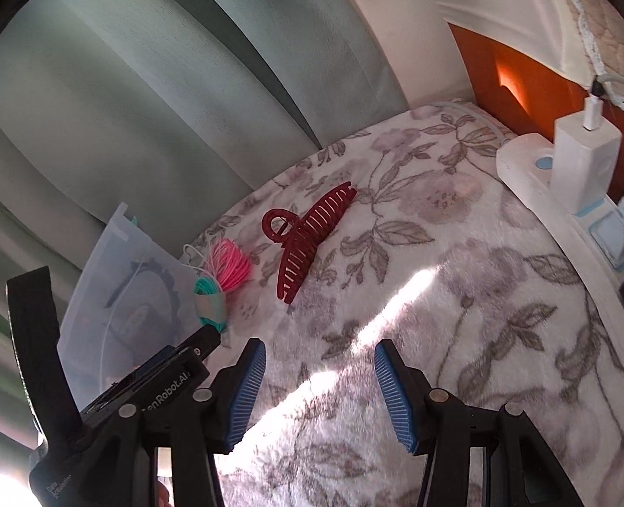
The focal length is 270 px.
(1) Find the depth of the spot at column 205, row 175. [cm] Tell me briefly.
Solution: The spot at column 205, row 175 lies at roughly 35.1 cm from the camera.
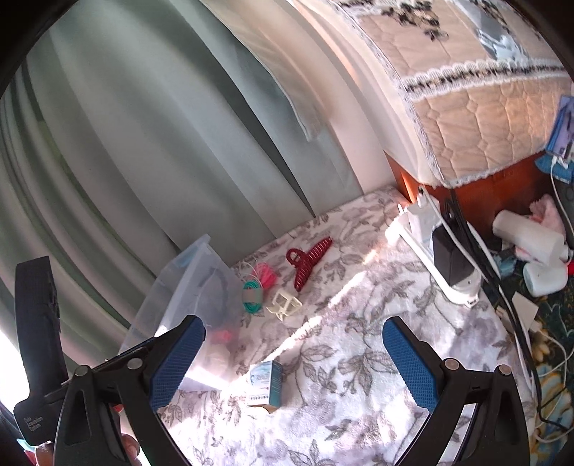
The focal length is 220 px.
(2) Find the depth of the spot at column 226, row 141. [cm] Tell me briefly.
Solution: The spot at column 226, row 141 lies at roughly 38.7 cm from the camera.
